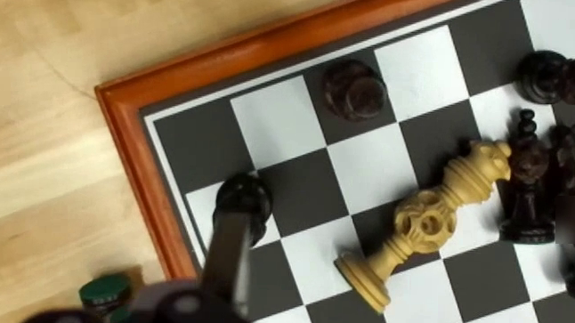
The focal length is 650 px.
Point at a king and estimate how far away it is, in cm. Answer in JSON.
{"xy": [426, 210], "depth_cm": 32.2}
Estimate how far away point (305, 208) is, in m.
0.347
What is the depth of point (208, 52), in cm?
33.9
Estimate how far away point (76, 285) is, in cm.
36.5
